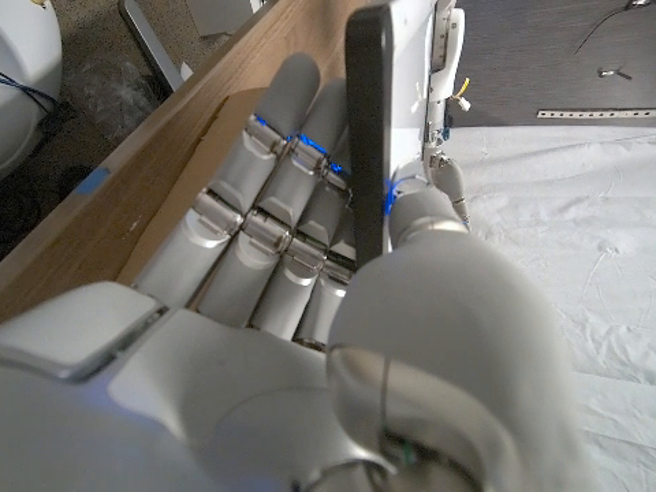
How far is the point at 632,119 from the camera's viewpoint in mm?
1955

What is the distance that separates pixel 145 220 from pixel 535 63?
2.46 m

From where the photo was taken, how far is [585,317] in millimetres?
775

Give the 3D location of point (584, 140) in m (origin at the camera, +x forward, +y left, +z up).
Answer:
(1.124, -0.882, 0.338)

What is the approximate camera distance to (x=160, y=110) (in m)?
0.26

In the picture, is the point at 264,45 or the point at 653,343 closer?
the point at 264,45

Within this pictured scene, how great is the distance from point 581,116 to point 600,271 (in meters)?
1.70

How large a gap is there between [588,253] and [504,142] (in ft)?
1.65

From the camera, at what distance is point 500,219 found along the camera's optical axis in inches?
39.18

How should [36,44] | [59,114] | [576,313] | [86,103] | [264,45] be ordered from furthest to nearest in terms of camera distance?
[86,103], [576,313], [59,114], [36,44], [264,45]

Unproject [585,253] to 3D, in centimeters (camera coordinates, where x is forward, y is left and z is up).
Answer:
(87.0, -69.2, -2.0)

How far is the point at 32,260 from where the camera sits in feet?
0.57

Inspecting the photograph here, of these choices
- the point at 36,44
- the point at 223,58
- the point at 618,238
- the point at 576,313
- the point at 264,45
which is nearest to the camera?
the point at 223,58

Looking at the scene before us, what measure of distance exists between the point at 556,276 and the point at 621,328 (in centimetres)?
16.0

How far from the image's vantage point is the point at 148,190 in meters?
0.24

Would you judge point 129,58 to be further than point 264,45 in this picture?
Yes

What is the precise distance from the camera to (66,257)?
191 mm

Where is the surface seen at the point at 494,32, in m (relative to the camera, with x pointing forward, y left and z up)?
(1.959, -1.005, 1.208)

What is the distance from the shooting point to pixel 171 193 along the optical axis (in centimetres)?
25.8

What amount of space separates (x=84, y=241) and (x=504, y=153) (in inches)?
51.07

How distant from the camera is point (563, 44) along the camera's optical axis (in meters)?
1.88

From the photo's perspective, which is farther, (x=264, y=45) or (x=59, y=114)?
(x=59, y=114)

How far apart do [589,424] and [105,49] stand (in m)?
1.67
